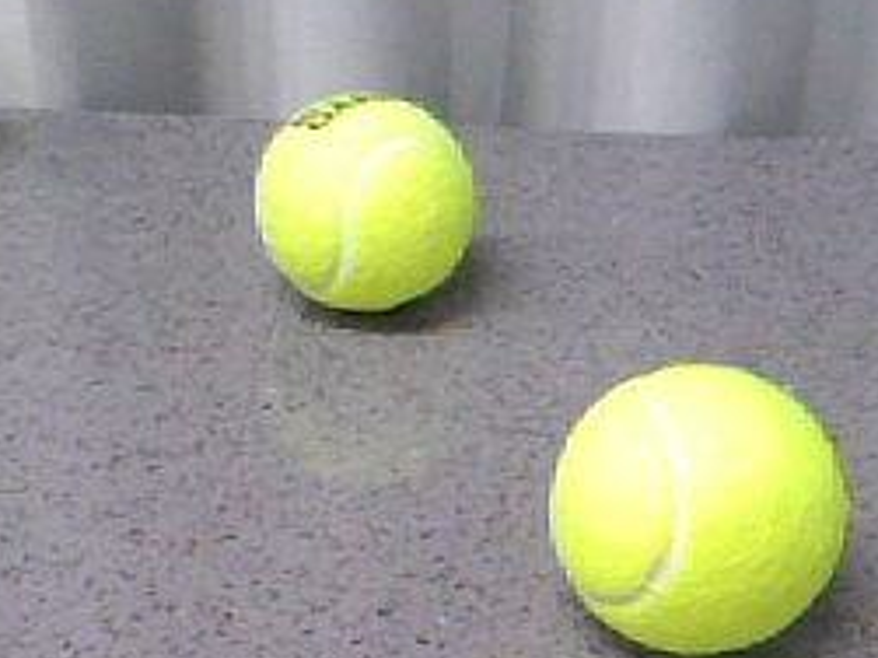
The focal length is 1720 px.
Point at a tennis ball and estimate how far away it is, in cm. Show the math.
Position in the image: (701, 498)
Edge pixels: (550, 509), (848, 509)
Span in pixels = 848 - 550 = 298 px
True span ≈ 6.6 cm
Depth = focal length * true span / span in pixels = 1720 * 6.6 / 298 = 38.1 cm
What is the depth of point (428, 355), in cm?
52.2
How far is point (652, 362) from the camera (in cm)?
51.9
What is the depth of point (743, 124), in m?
0.679
